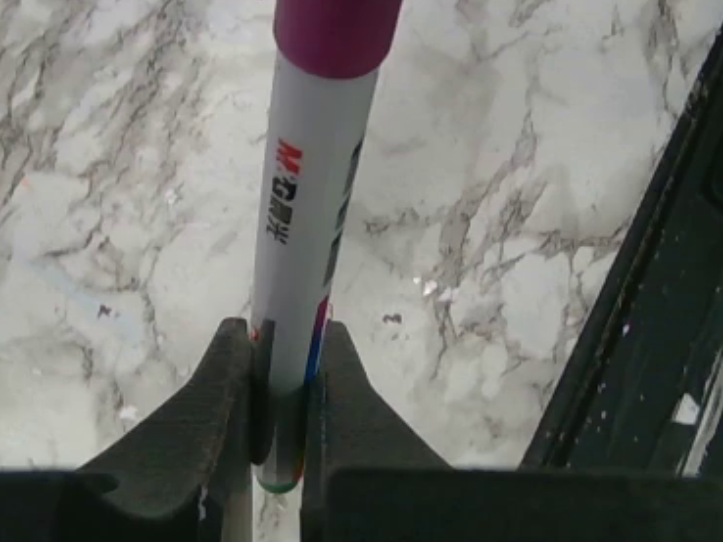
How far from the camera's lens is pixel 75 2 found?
14.27 inches

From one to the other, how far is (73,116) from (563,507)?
360 mm

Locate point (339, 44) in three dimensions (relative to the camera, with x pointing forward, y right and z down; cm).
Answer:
(7.2, -0.2, -2.1)

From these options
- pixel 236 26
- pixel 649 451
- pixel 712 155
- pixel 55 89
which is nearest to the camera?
pixel 55 89

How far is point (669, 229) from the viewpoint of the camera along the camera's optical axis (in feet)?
1.448

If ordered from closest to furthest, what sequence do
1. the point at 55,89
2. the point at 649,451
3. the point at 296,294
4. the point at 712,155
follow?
the point at 296,294
the point at 55,89
the point at 649,451
the point at 712,155

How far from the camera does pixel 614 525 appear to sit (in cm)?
3.3

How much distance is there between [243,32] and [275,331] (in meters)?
0.311

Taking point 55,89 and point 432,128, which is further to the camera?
point 432,128

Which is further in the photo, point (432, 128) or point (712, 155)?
point (712, 155)

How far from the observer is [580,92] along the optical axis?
44.1 centimetres

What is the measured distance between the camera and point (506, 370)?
15.60 inches

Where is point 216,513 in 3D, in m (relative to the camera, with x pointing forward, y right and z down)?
(0.067, -0.013, 0.021)

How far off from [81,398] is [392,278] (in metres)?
0.157

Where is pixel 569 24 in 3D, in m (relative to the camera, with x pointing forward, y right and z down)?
(0.448, 0.121, -0.144)

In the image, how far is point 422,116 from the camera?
1.339 feet

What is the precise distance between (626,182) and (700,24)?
126 millimetres

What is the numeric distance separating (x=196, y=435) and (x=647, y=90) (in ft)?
1.414

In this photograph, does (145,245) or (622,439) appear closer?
(145,245)

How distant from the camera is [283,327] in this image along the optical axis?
108 millimetres

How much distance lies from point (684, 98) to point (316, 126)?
439mm

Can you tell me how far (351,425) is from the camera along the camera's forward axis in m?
0.093

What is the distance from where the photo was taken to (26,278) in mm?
334
